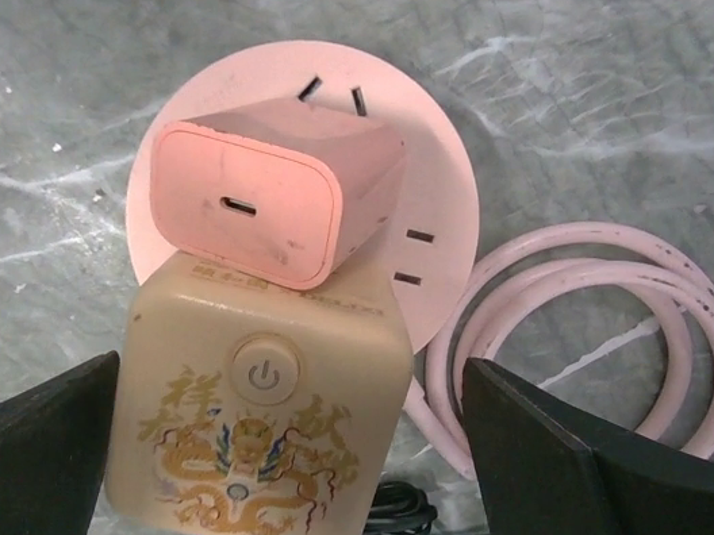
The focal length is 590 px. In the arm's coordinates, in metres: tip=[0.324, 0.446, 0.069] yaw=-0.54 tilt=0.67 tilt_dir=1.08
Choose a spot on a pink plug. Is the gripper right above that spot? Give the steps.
Pink plug: at (272, 204)
Going straight down, the gripper lands at: (292, 369)
Offset right in the picture ≈ 0.000 m
Offset up in the picture ≈ 0.043 m
Picture right, in the arm's axes = (cos(yaw), sin(yaw)) = (cos(-0.54), sin(-0.54)) = (0.858, -0.514)
Picture up, in the arm's axes = (-sin(yaw), cos(yaw)) = (0.514, 0.858)
Move = offset right × picture right + offset up × picture up = 0.000 × (0.858, -0.514) + 0.043 × (0.514, 0.858) = (0.022, 0.037) m
Target = tip + move = (0.324, 0.446) + (0.022, 0.037) = (0.346, 0.483) m
Length of the move = √(0.022² + 0.037²) = 0.043 m
Lined up (within 0.02 m)? 0.043 ≥ 0.02, so no
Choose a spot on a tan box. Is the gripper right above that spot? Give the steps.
Tan box: at (258, 441)
Going straight down, the gripper lands at: (292, 369)
Offset right in the picture ≈ -0.004 m
Offset up in the picture ≈ -0.003 m
Picture right, in the arm's axes = (cos(yaw), sin(yaw)) = (cos(-0.54), sin(-0.54)) = (0.858, -0.514)
Picture up, in the arm's axes = (-sin(yaw), cos(yaw)) = (0.514, 0.858)
Move = offset right × picture right + offset up × picture up = -0.004 × (0.858, -0.514) + (-0.003) × (0.514, 0.858) = (-0.005, -0.001) m
Target = tip + move = (0.324, 0.446) + (-0.005, -0.001) = (0.319, 0.445) m
Length of the move = √((-0.005)² + (-0.001)²) = 0.005 m
Lined up (within 0.02 m)? 0.005 < 0.02, so yes
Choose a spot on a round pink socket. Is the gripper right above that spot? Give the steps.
Round pink socket: at (437, 177)
Going straight down, the gripper lands at: (292, 369)
Offset right in the picture ≈ 0.039 m
Offset up in the picture ≈ 0.048 m
Picture right, in the arm's axes = (cos(yaw), sin(yaw)) = (cos(-0.54), sin(-0.54)) = (0.858, -0.514)
Picture up, in the arm's axes = (-sin(yaw), cos(yaw)) = (0.514, 0.858)
Move = offset right × picture right + offset up × picture up = 0.039 × (0.858, -0.514) + 0.048 × (0.514, 0.858) = (0.058, 0.021) m
Target = tip + move = (0.324, 0.446) + (0.058, 0.021) = (0.382, 0.467) m
Length of the move = √(0.058² + 0.021²) = 0.062 m
Lined up (within 0.02 m)? 0.062 ≥ 0.02, so no
